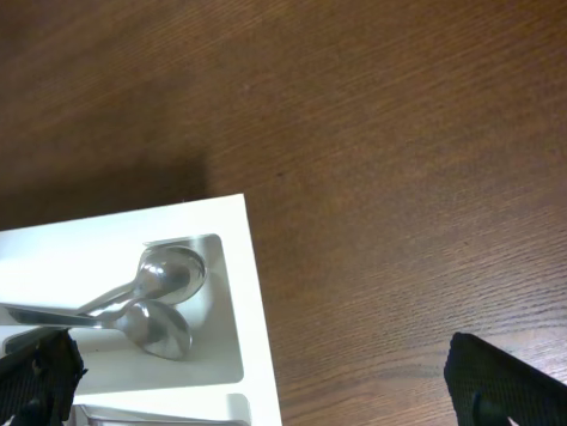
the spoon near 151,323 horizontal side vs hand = left
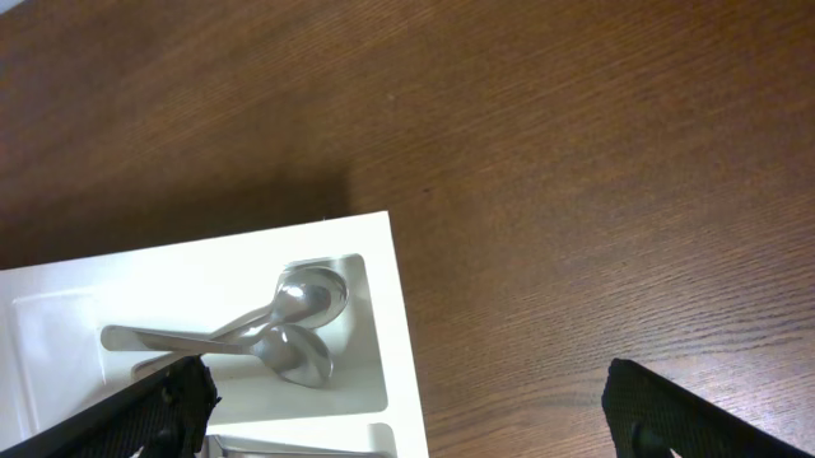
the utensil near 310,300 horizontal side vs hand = left
